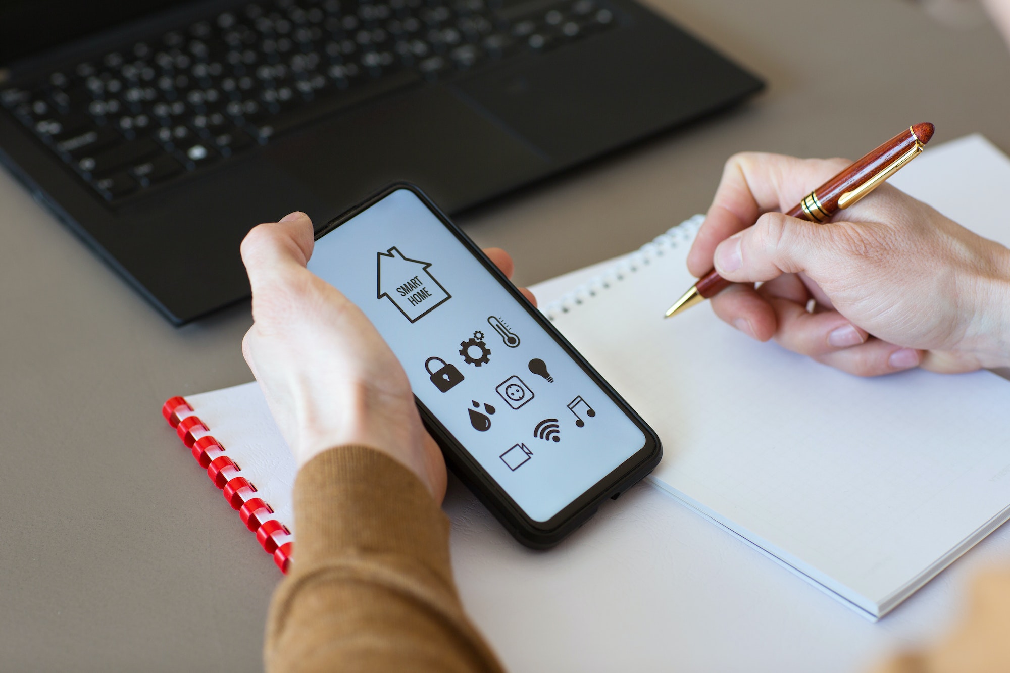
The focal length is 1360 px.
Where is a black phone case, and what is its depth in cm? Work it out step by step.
Position in the image: (472, 467)
Endpoints: (388, 188), (585, 521)
Size in pixels = sqrt((585 - 388)^2 + (521 - 188)^2) = 387 px
Physical size ≈ 14.2 cm
Distance from the camera = focal length * physical size / size in pixels = 1360 * 14.2 / 387 = 49.9 cm
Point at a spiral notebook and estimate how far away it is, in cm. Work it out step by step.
Position in the image: (242, 460)
Endpoints: (204, 393), (287, 571)
Size in pixels = sqrt((287 - 204)^2 + (571 - 393)^2) = 196 px
Physical size ≈ 7.5 cm
Distance from the camera = focal length * physical size / size in pixels = 1360 * 7.5 / 196 = 52.0 cm
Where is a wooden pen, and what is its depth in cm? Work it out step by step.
Position in the image: (832, 198)
Endpoints: (666, 315), (931, 125)
Size in pixels = sqrt((931 - 666)^2 + (315 - 125)^2) = 326 px
Physical size ≈ 13.0 cm
Distance from the camera = focal length * physical size / size in pixels = 1360 * 13.0 / 326 = 54.2 cm
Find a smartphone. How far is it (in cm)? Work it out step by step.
Position in the image: (487, 369)
Endpoints: (353, 208), (599, 502)
Size in pixels = sqrt((599 - 353)^2 + (502 - 208)^2) = 383 px
Physical size ≈ 14.6 cm
Distance from the camera = focal length * physical size / size in pixels = 1360 * 14.6 / 383 = 51.8 cm
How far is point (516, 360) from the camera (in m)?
0.523
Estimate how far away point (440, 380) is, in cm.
51.1
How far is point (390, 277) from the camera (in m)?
0.522
